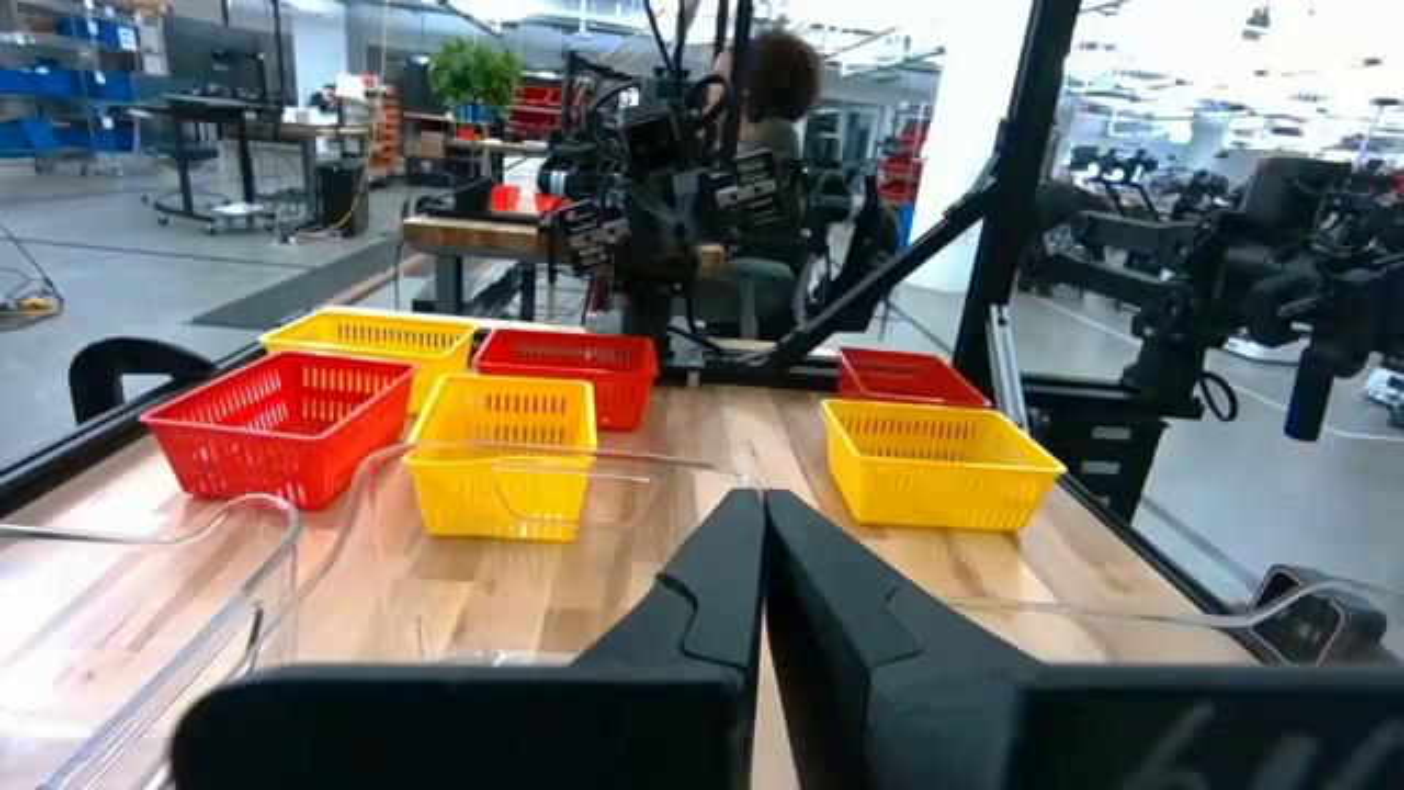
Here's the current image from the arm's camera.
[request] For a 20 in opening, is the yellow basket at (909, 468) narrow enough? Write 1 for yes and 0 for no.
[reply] 1
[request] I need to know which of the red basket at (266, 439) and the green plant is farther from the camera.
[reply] green plant
